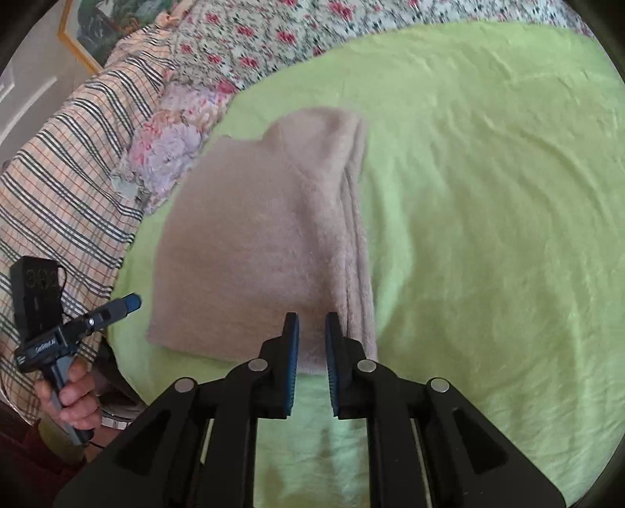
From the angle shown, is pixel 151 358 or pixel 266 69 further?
pixel 266 69

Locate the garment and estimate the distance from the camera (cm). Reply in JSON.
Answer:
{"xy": [258, 242], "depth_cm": 16.4}

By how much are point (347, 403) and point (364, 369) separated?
0.044 feet

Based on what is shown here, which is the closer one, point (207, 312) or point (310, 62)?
point (207, 312)

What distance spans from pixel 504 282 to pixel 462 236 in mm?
44

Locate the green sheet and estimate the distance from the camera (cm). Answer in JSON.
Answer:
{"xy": [488, 195], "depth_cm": 13.4}

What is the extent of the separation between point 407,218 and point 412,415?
140 millimetres

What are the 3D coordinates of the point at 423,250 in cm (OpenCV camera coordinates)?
(7.6, -0.7, 15.0)

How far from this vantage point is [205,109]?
0.540 meters

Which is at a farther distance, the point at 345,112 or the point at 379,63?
the point at 379,63

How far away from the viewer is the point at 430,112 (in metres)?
0.212

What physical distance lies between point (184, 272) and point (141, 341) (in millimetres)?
178

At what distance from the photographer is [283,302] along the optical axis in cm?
14.7

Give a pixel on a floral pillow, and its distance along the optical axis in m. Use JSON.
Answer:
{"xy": [172, 145], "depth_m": 0.521}

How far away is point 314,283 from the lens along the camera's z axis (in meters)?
0.141

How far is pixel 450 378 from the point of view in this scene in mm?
99

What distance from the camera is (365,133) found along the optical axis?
0.231 meters

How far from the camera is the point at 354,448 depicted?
10.6 centimetres

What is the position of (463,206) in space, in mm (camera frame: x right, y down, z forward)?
(110, -39, 144)

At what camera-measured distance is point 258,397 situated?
0.225 ft

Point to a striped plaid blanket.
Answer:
(66, 176)
